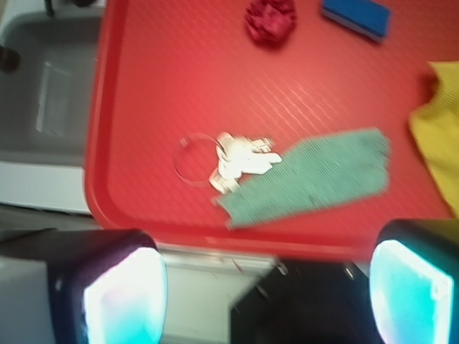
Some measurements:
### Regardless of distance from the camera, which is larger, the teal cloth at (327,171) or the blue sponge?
The teal cloth

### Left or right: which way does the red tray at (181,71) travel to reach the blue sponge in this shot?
Right

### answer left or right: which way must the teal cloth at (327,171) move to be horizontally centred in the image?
Left

